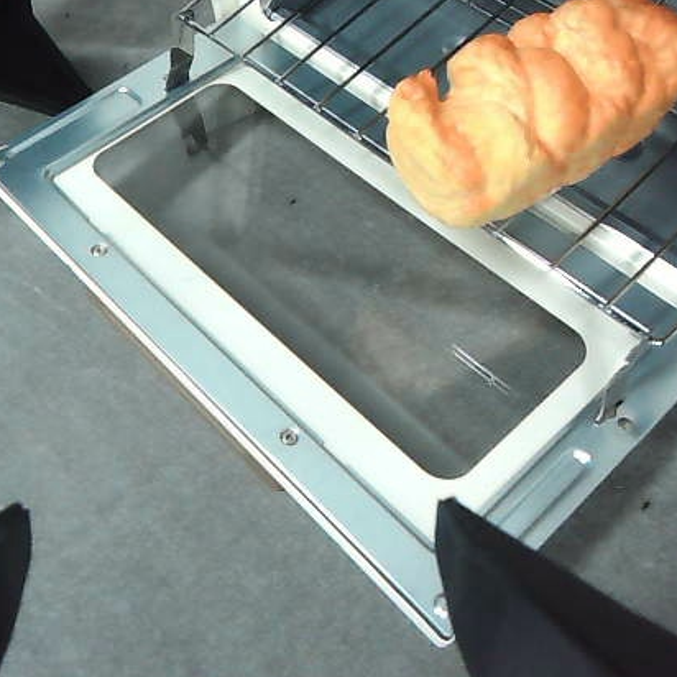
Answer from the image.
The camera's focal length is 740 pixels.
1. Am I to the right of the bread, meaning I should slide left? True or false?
False
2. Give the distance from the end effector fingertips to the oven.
237 millimetres
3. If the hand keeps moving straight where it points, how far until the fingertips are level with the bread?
154 millimetres
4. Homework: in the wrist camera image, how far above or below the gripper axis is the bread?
Up: 60 millimetres
